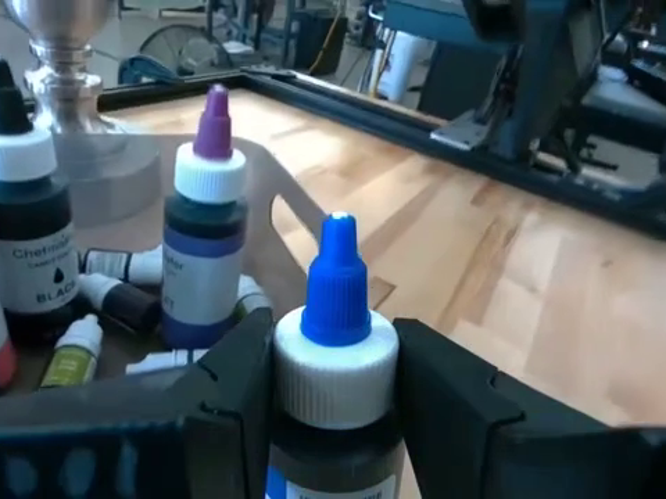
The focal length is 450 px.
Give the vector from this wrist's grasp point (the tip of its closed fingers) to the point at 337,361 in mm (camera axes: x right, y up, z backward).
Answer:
(-1, -1, 25)

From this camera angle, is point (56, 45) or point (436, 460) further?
point (56, 45)

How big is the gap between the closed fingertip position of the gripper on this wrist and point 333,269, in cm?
2.9

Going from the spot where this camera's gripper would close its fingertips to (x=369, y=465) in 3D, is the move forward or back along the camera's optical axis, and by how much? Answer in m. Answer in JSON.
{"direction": "back", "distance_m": 0.021}

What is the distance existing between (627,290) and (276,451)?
375 millimetres

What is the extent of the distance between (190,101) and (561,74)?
44.9cm

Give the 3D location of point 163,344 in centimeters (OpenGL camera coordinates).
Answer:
(-8.2, -4.6, -20.9)

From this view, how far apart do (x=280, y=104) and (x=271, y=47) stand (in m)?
3.002

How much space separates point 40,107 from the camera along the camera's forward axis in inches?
11.26

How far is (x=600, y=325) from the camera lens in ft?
1.050

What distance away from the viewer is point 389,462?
0.092 m

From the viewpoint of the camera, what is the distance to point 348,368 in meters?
0.084

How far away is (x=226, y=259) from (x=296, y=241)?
143 millimetres

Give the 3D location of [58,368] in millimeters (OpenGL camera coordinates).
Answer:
(-106, -46, -165)

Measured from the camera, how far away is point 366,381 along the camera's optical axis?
86 millimetres

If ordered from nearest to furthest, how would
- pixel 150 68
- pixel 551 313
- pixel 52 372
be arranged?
pixel 52 372 → pixel 551 313 → pixel 150 68

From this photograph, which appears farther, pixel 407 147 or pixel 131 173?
pixel 407 147

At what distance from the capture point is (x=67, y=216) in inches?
6.90

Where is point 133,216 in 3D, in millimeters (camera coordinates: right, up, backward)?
(-142, 23, -309)

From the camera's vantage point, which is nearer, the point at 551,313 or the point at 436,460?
the point at 436,460

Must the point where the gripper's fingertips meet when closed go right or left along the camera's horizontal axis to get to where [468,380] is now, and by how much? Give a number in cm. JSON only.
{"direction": "right", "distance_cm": 2.0}

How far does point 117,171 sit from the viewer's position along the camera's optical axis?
297 millimetres

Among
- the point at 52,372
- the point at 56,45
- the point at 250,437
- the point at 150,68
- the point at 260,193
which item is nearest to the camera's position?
the point at 250,437

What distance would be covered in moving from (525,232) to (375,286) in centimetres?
19.7

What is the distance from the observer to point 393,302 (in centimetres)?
28.9

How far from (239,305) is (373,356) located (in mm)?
148

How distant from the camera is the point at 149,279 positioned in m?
0.233
